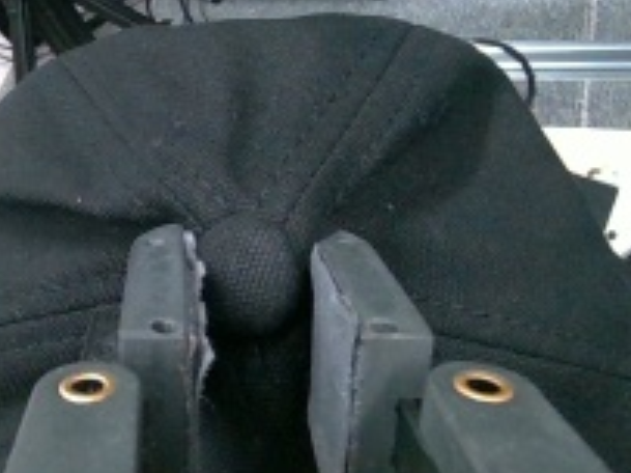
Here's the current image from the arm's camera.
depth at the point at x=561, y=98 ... 133 cm
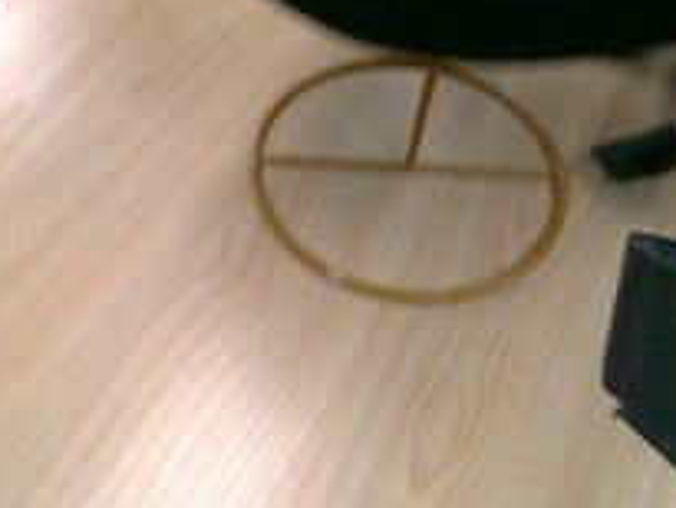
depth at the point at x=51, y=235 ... 34 cm
